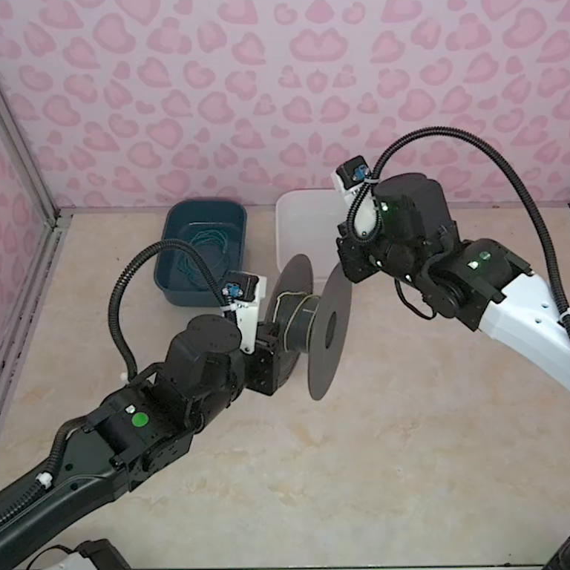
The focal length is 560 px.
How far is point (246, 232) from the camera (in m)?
1.141
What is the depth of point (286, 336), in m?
0.772
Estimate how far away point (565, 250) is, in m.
1.168
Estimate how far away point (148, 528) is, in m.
0.822
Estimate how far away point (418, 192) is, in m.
0.554
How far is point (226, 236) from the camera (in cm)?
112.1
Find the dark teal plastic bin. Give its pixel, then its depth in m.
(190, 266), 1.092 m
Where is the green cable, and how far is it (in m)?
(185, 267), 1.110 m
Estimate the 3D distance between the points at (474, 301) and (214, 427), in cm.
54.1
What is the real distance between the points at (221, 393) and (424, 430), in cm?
45.6
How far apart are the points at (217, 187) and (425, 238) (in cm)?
73.3
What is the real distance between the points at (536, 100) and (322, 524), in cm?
85.4
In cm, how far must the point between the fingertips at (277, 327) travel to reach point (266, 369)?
10.7
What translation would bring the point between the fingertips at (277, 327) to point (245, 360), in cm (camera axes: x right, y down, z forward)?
-3.5, 2.4, -10.9
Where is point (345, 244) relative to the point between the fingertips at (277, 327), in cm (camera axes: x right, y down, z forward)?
8.5, -11.1, -7.1
